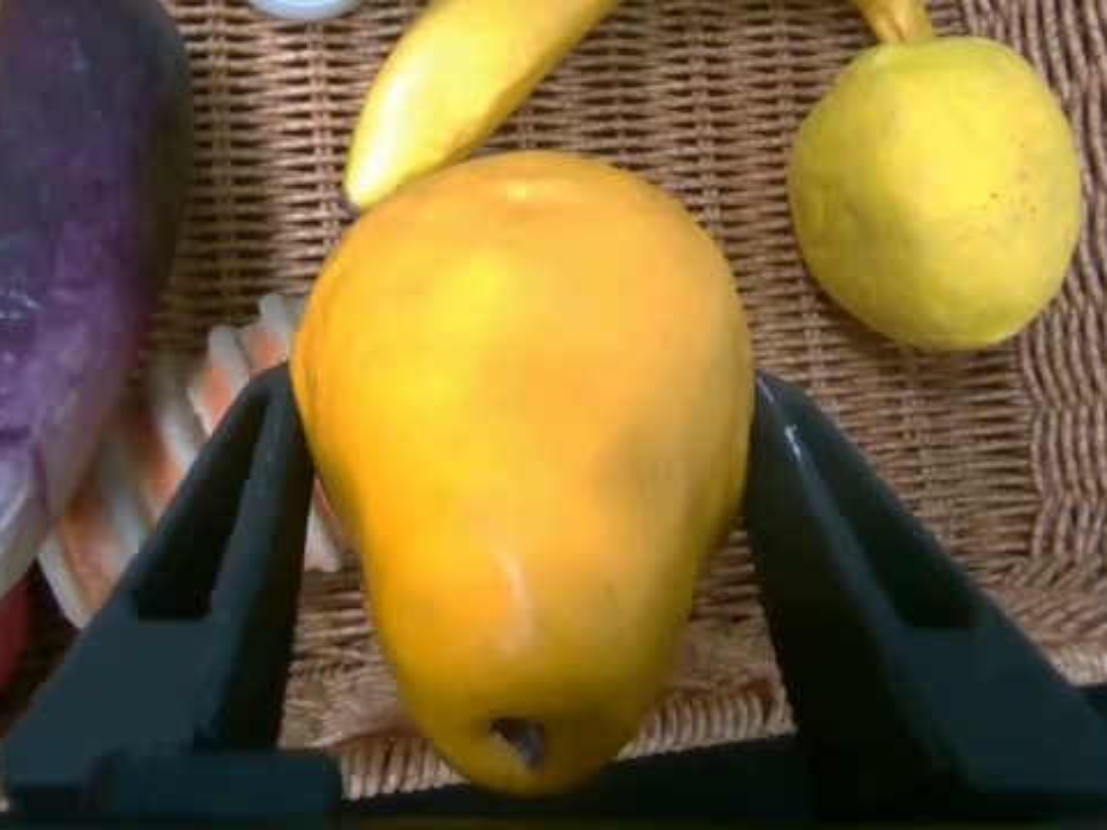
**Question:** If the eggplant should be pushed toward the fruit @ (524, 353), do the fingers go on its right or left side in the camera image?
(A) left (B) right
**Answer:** A

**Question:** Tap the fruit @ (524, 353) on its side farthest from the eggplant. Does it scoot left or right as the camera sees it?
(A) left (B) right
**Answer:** A

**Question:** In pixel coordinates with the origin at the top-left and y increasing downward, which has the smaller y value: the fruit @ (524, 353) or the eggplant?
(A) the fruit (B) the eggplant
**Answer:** B

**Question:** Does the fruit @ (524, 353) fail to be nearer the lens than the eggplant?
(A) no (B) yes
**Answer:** A

